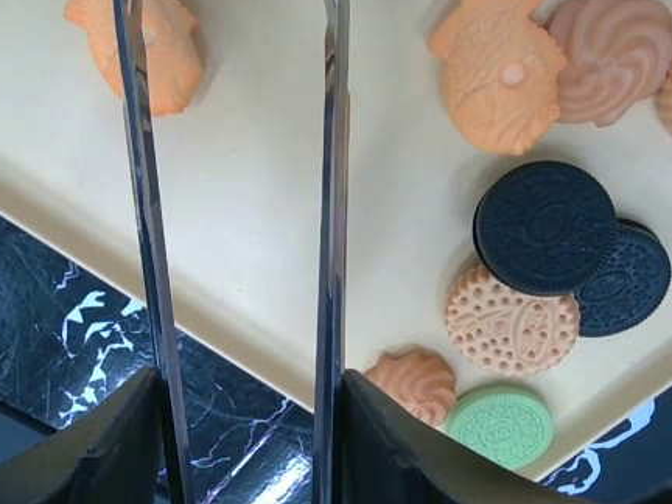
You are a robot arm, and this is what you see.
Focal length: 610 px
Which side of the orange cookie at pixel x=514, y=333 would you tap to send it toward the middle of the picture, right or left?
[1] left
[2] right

[2] right

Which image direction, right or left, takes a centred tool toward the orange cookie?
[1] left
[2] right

[2] right

